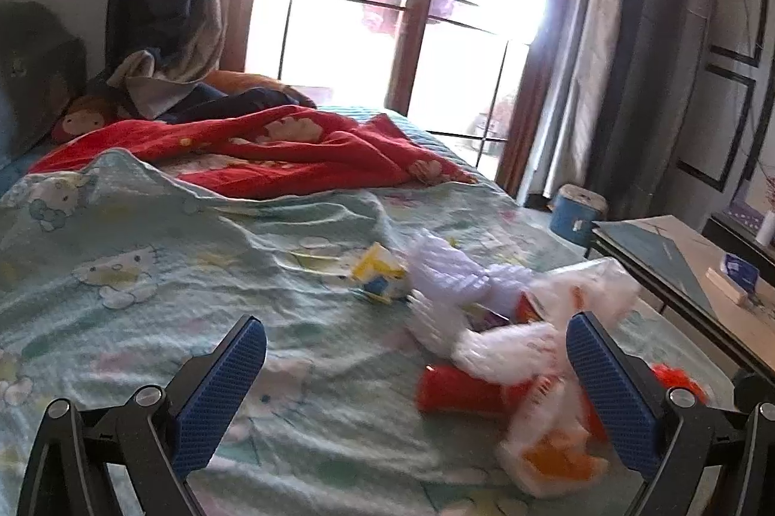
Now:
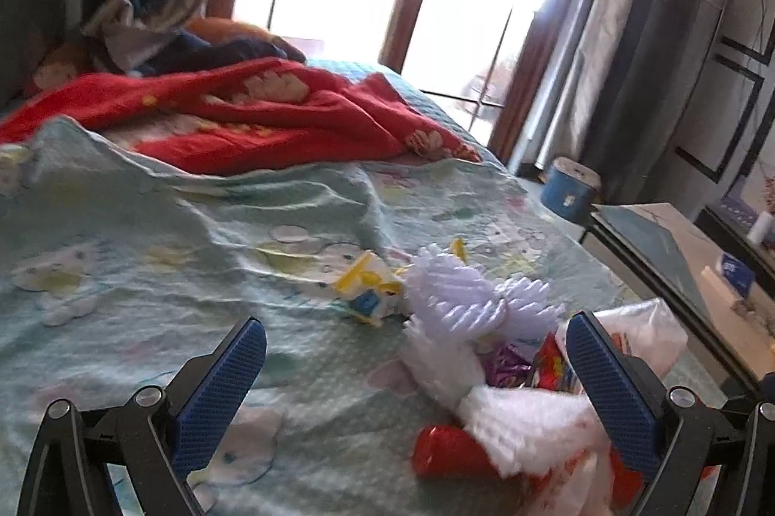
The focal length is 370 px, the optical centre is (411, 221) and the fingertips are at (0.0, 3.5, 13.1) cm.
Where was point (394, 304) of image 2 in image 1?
[400, 288]
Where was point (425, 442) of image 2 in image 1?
[424, 379]
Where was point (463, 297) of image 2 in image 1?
[451, 271]
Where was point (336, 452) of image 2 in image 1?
[354, 392]
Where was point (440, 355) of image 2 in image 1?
[435, 316]
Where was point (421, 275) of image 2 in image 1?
[416, 253]
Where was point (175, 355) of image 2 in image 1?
[222, 328]
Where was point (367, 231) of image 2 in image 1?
[377, 238]
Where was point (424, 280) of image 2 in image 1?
[418, 256]
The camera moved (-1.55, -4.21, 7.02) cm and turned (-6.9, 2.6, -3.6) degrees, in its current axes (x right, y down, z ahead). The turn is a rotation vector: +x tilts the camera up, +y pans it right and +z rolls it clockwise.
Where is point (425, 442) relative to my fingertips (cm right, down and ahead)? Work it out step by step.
Match in image 1: (424, 379)
Lens distortion: too large to triangulate
Depth by eye ≈ 17.4 cm
Right of the camera ≈ 0.7 cm
Down from the camera ≈ 12.0 cm
Offset = (right, down, depth) − fingertips = (0.7, 12.0, 17.4) − (0.0, 3.5, 13.1) = (0.7, 8.5, 4.3) cm
Is that point where the fingertips would close? no
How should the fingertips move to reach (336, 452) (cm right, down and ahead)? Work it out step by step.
Match in image 1: (354, 392)
Lens distortion: too large to triangulate
Depth by eye ≈ 17.4 cm
Right of the camera ≈ -4.2 cm
Down from the camera ≈ 12.9 cm
Offset = (right, down, depth) − fingertips = (-4.2, 12.9, 17.4) − (0.0, 3.5, 13.1) = (-4.2, 9.4, 4.3) cm
Is that point where the fingertips would close? no
